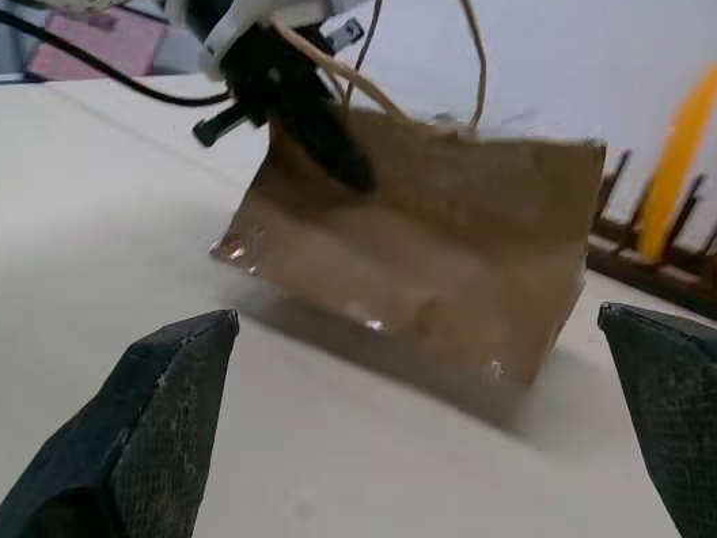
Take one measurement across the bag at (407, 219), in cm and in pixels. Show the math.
Actual size ≈ 19.8 cm
Endpoints: (257, 175), (583, 271)
Size in pixels = sqrt((583 - 257)^2 + (271 - 175)^2) = 340 px
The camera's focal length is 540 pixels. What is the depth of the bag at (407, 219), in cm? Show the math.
Distance from the camera = focal length * actual size / size in pixels = 540 * 19.8 / 340 = 31.4 cm
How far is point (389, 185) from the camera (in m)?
0.311
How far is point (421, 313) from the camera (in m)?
0.292
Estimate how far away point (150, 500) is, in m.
0.066
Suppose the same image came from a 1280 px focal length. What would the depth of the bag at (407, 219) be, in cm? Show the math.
Distance from the camera = focal length * actual size / size in pixels = 1280 * 19.8 / 340 = 74.5 cm
